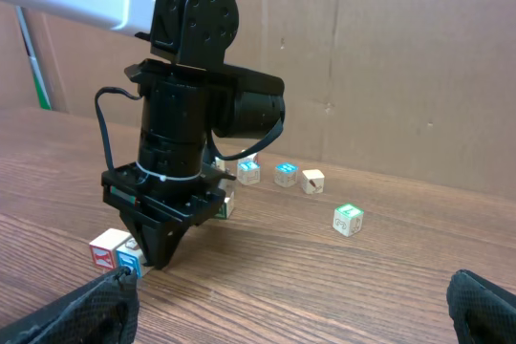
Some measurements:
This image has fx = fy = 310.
- Suppose the camera faces due south. Is the small cube @ (x=348, y=214) on the west or east side of the teal-faced cube @ (x=248, y=168)?
= west
- A hand sweeping in sideways from the right side of the frame would come level with which one first, the teal-faced cube @ (x=248, y=168) or the small cube @ (x=348, y=214)?
= the small cube
